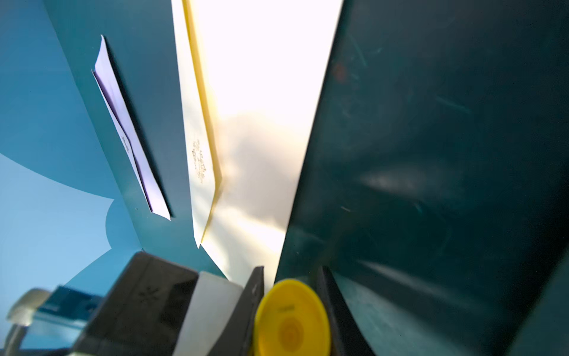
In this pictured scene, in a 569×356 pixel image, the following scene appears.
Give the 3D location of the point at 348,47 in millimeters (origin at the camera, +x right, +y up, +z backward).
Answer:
(21, 38, -68)

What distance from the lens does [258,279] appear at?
9.0cm

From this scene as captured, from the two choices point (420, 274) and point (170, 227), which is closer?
point (420, 274)

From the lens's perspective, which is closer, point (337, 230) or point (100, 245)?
point (337, 230)

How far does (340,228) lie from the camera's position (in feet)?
0.299

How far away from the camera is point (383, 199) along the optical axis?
0.244 ft

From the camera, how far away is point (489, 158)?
0.053m

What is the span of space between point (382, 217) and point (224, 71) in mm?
103

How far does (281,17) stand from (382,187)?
73mm

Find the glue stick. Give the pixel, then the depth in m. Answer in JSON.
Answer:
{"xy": [291, 321], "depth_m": 0.072}

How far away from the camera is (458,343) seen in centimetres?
7.2

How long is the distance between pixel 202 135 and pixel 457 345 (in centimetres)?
16.1

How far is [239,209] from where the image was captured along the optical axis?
0.465ft

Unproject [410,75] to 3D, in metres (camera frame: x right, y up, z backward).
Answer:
(0.037, 0.025, -0.059)

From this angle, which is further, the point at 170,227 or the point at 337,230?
the point at 170,227

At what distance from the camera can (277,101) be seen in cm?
9.2

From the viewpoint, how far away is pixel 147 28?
0.158 meters
